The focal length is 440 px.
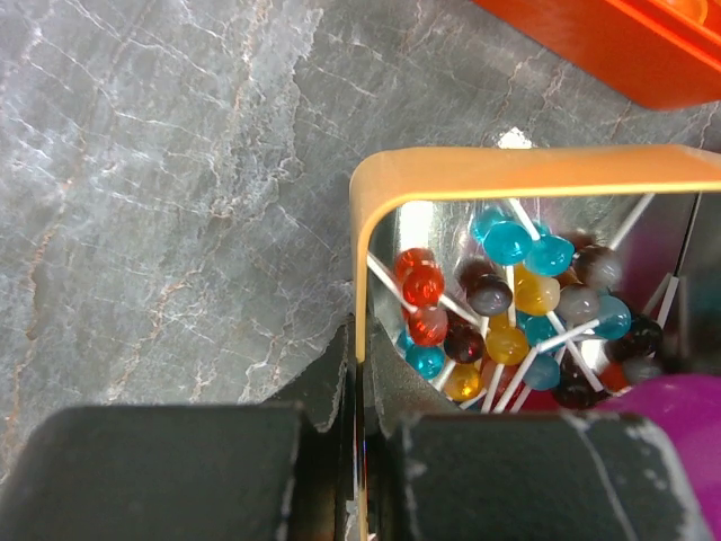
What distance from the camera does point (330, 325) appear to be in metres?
0.21

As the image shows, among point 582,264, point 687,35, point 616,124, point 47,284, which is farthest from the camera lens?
point 47,284

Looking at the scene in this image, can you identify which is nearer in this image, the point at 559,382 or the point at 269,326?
the point at 559,382

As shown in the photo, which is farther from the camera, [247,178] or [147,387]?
[147,387]

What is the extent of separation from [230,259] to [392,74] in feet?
0.35

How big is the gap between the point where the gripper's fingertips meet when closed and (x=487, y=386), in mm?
63

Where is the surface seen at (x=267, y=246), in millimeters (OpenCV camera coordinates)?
(-45, -12, 202)

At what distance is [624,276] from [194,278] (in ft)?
0.61

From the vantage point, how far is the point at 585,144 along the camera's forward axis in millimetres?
187

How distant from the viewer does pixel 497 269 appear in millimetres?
160

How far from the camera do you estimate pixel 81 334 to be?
21.4cm

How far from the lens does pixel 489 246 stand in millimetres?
154

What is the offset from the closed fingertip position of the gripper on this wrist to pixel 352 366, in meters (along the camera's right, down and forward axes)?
(-0.002, 0.003, -0.049)

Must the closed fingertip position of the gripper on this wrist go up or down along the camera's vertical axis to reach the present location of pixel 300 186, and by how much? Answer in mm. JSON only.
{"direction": "up", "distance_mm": 56}

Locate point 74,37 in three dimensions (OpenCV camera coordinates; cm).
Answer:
(-12.3, -9.9, 18.4)

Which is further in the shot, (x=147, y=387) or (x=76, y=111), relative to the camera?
(x=147, y=387)

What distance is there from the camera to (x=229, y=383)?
0.715ft

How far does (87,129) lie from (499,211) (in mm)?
178

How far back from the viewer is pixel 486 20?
178 millimetres

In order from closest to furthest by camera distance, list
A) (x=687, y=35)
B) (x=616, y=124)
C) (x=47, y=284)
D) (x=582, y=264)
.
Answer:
1. (x=687, y=35)
2. (x=582, y=264)
3. (x=616, y=124)
4. (x=47, y=284)

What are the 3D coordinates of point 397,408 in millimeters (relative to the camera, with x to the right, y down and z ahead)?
(5, 23, 75)

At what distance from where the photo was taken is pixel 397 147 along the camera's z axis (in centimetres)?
19.0

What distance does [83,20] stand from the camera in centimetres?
18.2

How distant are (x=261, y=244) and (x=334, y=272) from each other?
0.115 ft

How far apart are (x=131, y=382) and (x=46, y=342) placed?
4.5 centimetres

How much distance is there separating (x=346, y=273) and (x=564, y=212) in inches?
3.73

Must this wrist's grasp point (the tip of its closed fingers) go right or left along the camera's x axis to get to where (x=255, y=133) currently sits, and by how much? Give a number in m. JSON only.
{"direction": "left", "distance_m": 0.047}
